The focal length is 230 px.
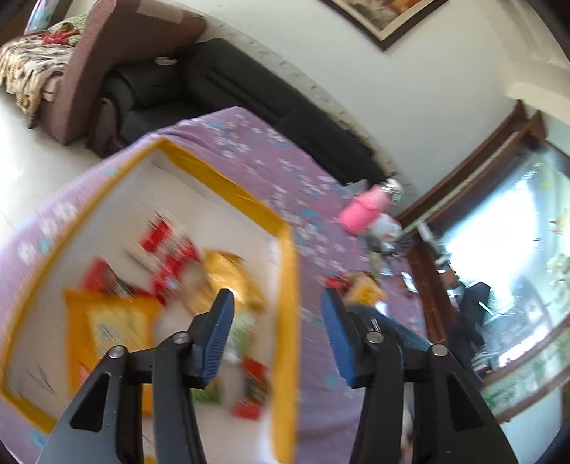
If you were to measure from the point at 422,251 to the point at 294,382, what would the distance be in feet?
4.915

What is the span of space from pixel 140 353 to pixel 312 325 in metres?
0.267

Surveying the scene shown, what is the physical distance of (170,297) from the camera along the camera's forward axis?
0.179 metres

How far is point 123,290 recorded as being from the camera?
141mm

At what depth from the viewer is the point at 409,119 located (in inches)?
58.13

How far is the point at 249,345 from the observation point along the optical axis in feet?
0.695

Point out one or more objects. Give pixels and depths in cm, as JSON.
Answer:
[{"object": "purple floral cloth", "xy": [259, 151], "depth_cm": 53.1}, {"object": "orange packet", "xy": [107, 321], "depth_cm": 11.4}, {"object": "black sofa", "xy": [222, 85], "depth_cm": 121.5}, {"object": "golden pouch", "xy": [229, 273], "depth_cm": 21.2}, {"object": "yellow-rimmed tray", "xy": [288, 273], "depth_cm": 28.1}, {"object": "red packet", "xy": [255, 380], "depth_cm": 18.1}]

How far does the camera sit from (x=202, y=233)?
0.257 meters

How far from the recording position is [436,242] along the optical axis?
1415 mm

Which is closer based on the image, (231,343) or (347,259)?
(231,343)

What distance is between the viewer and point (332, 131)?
4.824ft

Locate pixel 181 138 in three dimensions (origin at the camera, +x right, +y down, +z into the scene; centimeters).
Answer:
(-17.1, -15.7, 32.8)

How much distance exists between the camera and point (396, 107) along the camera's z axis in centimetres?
144.0

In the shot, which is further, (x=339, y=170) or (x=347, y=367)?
(x=339, y=170)

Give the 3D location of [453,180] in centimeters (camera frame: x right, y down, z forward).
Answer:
(137.6, -42.0, 145.1)

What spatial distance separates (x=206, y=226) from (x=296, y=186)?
32.7 centimetres

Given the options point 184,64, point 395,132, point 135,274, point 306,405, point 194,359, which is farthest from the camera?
point 395,132

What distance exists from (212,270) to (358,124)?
1749mm
